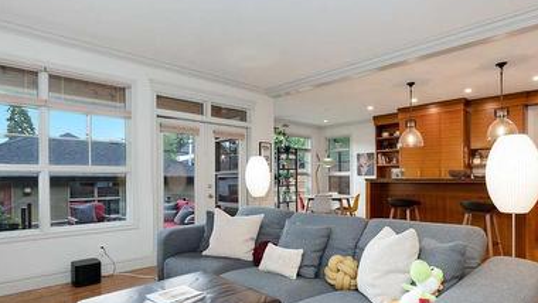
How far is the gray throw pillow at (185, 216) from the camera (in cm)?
463.5
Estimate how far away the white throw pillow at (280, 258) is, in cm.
236.9
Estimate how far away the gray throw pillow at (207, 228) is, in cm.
304.9
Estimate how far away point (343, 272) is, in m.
2.12
